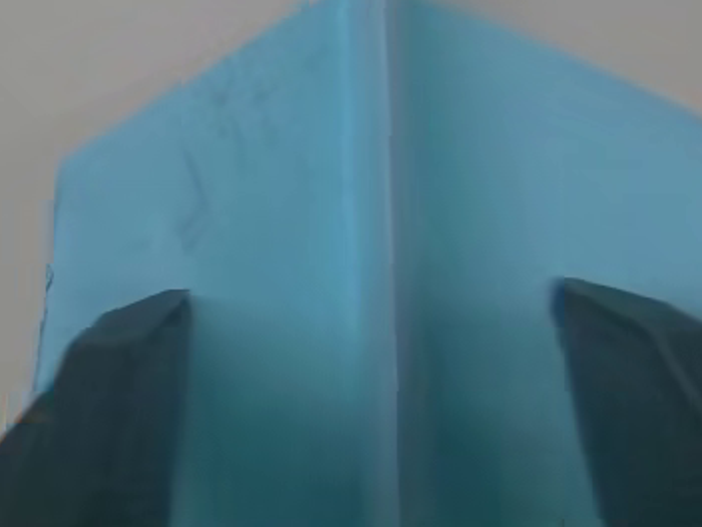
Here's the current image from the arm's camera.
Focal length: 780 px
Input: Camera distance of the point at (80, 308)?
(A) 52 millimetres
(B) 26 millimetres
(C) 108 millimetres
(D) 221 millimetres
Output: (C) 108 millimetres
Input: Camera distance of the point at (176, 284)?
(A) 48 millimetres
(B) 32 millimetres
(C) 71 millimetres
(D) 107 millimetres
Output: (D) 107 millimetres
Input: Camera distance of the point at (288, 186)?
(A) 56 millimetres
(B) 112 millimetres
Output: (B) 112 millimetres
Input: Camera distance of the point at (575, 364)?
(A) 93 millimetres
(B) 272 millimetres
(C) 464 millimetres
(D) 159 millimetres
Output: (A) 93 millimetres
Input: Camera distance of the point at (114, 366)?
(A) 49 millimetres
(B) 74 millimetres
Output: (B) 74 millimetres
